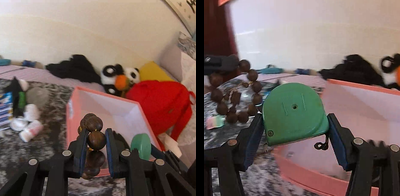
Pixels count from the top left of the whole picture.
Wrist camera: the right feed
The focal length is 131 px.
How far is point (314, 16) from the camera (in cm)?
72.1
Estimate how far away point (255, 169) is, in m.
0.28
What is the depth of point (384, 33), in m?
0.57
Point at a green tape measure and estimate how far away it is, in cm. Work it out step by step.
Location: (295, 110)
Edges: (263, 119), (323, 105)
Apparent span = √((323 - 263)² + (119 - 105)²) = 62 px
Actual span ≈ 5.1 cm
Distance = focal length × actual span / apparent span = 131 × 5.1 / 62 = 10.8 cm
